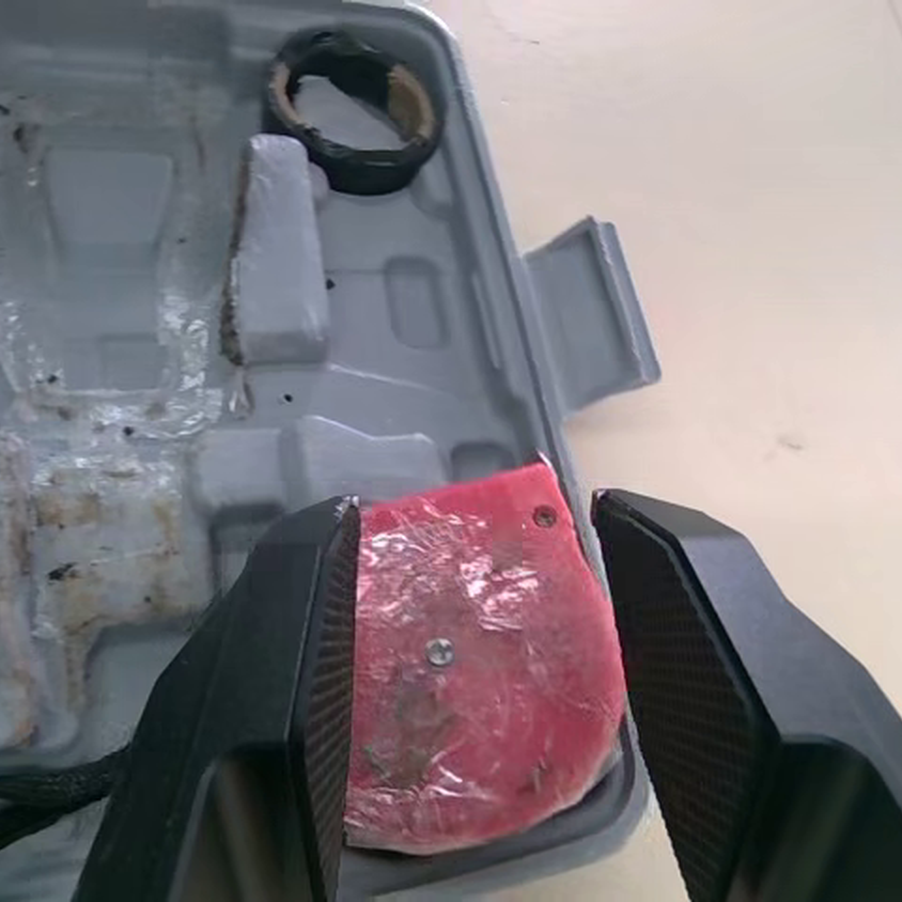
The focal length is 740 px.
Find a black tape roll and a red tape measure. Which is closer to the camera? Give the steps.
Black tape roll: pixel (352, 94), depth: about 18.4 cm
Red tape measure: pixel (482, 677), depth: about 12.2 cm
Compare the depths: 12.2 < 18.4
Answer: red tape measure
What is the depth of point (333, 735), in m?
0.071
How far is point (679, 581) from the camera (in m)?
0.072
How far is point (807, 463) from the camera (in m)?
0.182
